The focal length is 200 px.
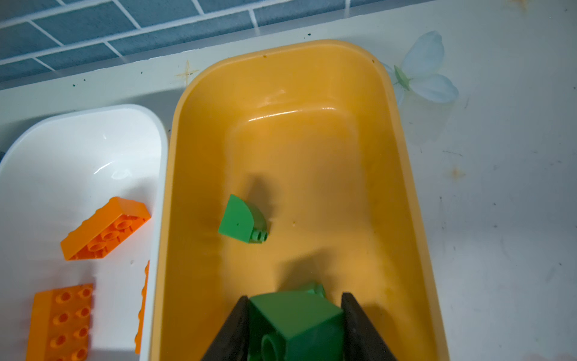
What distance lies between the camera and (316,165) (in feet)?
0.647

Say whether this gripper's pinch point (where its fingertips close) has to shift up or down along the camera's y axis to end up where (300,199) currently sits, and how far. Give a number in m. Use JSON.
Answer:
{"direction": "up", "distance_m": 0.039}

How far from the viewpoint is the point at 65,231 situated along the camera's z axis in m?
0.208

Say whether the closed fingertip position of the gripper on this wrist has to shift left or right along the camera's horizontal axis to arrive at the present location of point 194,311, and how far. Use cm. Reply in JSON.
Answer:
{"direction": "left", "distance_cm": 7.2}

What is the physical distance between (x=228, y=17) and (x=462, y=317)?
0.389 m

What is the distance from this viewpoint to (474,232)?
170 mm

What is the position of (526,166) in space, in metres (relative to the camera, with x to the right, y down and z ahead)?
(0.203, -0.017, 0.176)

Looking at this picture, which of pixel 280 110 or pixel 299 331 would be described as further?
pixel 280 110

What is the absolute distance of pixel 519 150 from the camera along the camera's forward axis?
180 millimetres

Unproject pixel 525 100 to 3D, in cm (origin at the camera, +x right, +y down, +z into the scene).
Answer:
(21.6, -7.6, 18.9)

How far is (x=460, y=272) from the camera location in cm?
16.5

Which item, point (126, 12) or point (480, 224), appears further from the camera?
point (126, 12)

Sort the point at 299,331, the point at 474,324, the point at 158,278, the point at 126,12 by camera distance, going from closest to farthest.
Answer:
the point at 299,331 < the point at 158,278 < the point at 474,324 < the point at 126,12

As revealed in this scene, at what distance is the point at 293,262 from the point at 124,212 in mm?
159

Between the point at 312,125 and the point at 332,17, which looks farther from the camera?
the point at 332,17

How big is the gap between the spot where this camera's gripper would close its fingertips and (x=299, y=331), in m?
0.029

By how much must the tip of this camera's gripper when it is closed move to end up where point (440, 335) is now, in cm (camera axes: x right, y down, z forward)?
(7.6, 2.0, 0.8)

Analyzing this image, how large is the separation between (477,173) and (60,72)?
567 mm

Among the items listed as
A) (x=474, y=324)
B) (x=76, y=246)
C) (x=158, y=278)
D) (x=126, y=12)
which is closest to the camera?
(x=158, y=278)

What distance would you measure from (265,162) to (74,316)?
0.218m

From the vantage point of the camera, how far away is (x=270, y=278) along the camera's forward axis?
18.0 centimetres

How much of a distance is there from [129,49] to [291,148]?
0.988 feet

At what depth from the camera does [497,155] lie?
0.596 feet

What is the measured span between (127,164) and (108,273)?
0.106 m

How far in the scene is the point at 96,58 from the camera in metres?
0.311

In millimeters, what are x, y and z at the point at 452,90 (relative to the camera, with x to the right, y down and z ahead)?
(158, -91, 201)

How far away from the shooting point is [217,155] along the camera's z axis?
0.650 ft
